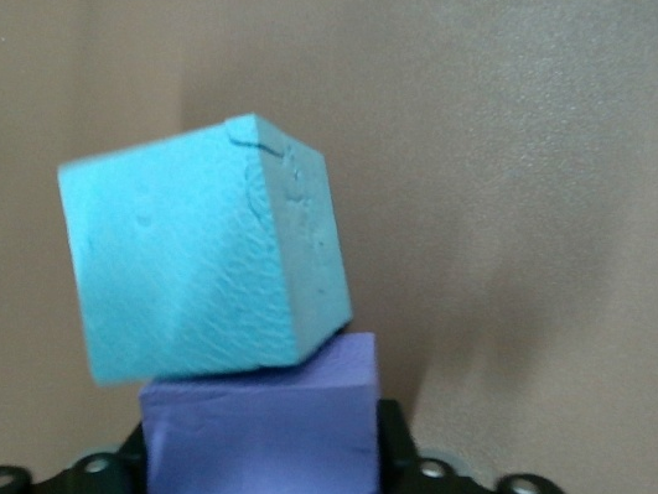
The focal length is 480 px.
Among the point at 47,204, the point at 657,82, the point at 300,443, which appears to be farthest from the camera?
the point at 47,204

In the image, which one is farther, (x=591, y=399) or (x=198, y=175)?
(x=591, y=399)

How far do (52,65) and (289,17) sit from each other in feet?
0.35

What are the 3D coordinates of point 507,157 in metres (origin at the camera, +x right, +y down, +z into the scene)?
(0.057, -0.028, 0.155)

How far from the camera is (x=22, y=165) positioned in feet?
0.67

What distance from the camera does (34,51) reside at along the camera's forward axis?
19.9cm

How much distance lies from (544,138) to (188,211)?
11.1 centimetres

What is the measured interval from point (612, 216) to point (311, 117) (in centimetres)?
10.2

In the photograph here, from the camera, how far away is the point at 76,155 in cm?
19.6

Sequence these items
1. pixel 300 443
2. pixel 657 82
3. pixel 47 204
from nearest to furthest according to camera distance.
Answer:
pixel 300 443 → pixel 657 82 → pixel 47 204

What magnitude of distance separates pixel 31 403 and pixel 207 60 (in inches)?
6.60

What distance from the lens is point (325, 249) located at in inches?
5.90

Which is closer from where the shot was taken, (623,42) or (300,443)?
(300,443)

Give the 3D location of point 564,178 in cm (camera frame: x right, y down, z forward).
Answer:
(7.3, -2.1, 15.1)

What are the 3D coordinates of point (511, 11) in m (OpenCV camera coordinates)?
(0.057, -0.074, 0.153)

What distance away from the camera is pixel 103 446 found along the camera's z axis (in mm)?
196

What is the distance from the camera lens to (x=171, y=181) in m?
0.12

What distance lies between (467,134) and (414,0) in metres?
0.05

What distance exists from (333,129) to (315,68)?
23 millimetres

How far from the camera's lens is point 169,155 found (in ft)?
0.38

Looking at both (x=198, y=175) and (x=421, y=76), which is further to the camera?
(x=421, y=76)

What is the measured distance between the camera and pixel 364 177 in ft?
0.55

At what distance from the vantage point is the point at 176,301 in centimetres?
11.7
